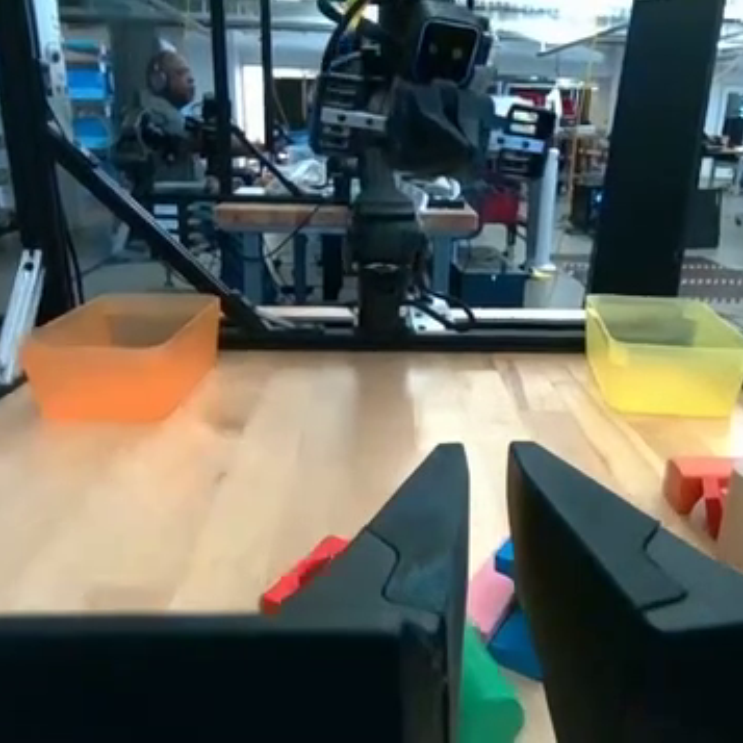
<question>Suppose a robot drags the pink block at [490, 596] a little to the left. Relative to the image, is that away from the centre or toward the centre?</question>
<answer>Toward the centre.</answer>
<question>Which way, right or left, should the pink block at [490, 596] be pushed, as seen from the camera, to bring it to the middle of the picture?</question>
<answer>Left.</answer>
